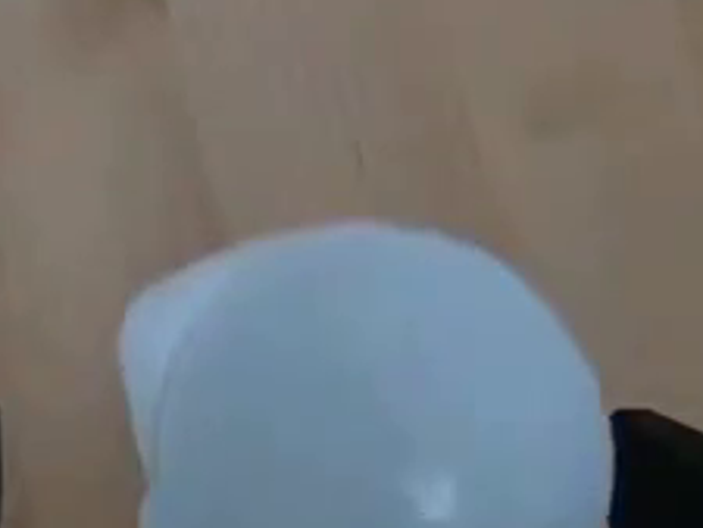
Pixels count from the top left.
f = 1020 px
straight-line distance the spot at x=39, y=51 to the white bottle at x=367, y=460: 0.113 m.
range to the white bottle at x=367, y=460: 0.086 m.
the spot at x=326, y=298 ↔ the spot at x=220, y=348 distance: 0.010 m.
spatial distance the spot at x=579, y=201 to the spot at x=517, y=385: 0.101 m.
